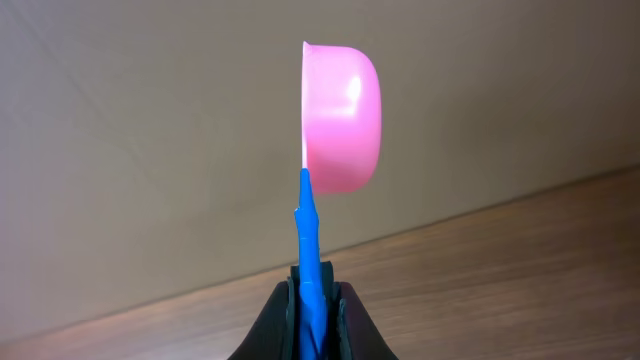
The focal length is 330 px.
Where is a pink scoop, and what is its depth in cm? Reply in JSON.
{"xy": [341, 88], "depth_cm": 13.5}
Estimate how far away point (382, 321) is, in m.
0.488
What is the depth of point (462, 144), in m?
0.468
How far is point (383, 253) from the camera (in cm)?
56.9
